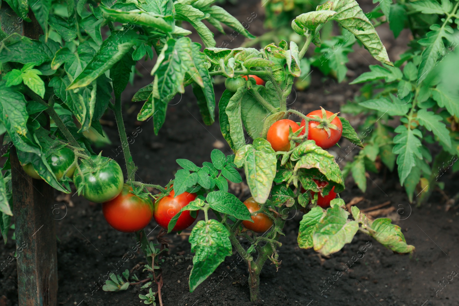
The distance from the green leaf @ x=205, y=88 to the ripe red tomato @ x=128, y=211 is 19.7 cm.
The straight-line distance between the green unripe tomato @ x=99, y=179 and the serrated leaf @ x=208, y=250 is 16.3 cm.
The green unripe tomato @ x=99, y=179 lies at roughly 68.4 cm from the camera.
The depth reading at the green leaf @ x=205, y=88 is 63.9 cm.
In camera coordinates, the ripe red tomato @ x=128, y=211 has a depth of 71.7 cm.
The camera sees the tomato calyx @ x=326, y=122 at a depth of 66.3 cm.
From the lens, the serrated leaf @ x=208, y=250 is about 63.9 cm away.
